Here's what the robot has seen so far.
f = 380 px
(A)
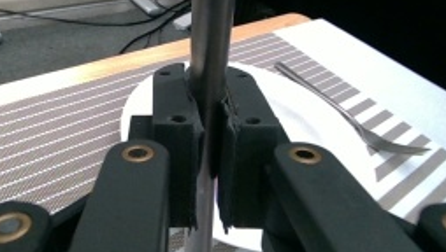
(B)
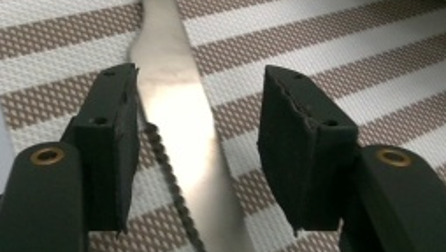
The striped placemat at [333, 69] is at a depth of fourteen centimetres.
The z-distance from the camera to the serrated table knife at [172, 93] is twelve centimetres.
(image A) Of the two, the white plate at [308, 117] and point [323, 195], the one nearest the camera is point [323, 195].
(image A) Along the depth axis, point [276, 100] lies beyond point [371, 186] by seven centimetres.
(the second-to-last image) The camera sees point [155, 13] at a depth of one hundred eighty-three centimetres.
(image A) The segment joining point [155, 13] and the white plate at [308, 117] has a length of one hundred sixty-one centimetres.
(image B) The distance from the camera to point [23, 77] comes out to ten centimetres.
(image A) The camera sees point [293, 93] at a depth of thirty-nine centimetres.
